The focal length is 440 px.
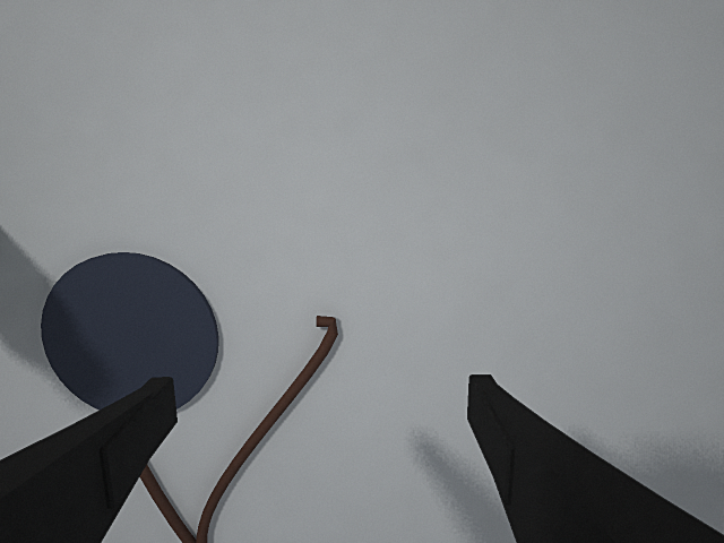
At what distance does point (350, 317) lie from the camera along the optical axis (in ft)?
0.777

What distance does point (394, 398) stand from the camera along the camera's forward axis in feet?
0.810

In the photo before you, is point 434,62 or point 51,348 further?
point 51,348

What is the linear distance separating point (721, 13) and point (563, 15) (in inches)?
2.94

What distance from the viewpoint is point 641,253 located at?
231 mm

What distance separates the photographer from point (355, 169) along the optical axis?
22.1 cm

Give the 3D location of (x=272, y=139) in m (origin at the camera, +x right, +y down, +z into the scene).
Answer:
(-0.045, -0.066, 0.218)

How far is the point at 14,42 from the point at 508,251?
26.2cm

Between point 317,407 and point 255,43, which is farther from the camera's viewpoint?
point 317,407

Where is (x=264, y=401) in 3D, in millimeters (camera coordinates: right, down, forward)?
(-55, 73, 247)

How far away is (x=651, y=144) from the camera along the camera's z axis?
8.64 inches

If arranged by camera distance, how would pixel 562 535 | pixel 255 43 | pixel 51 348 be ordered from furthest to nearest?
pixel 51 348, pixel 255 43, pixel 562 535

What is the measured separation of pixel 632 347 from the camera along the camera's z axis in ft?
0.793

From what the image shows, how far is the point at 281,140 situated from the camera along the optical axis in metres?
0.218

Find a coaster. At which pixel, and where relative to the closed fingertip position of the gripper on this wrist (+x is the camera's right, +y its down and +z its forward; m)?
[128, 328], offset (-0.114, -0.002, 0.121)

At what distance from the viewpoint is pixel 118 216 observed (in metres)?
0.225

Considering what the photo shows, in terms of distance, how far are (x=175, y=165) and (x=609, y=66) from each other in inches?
8.59

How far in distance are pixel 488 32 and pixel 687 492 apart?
0.933ft
